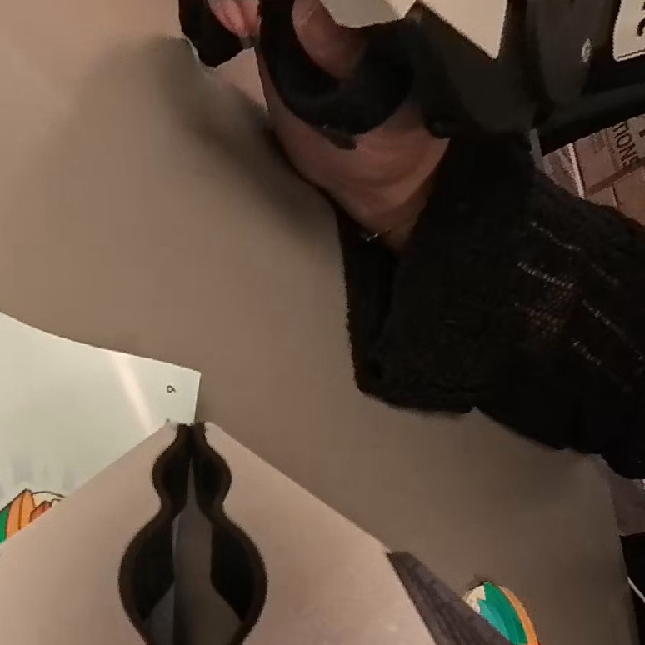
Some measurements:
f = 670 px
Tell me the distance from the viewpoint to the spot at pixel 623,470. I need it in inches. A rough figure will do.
16

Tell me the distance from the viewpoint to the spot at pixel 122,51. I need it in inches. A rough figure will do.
9

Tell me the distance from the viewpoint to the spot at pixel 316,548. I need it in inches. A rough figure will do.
4

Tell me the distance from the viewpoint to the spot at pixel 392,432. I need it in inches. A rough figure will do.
10

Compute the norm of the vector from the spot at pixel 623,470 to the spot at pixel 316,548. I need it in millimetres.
362

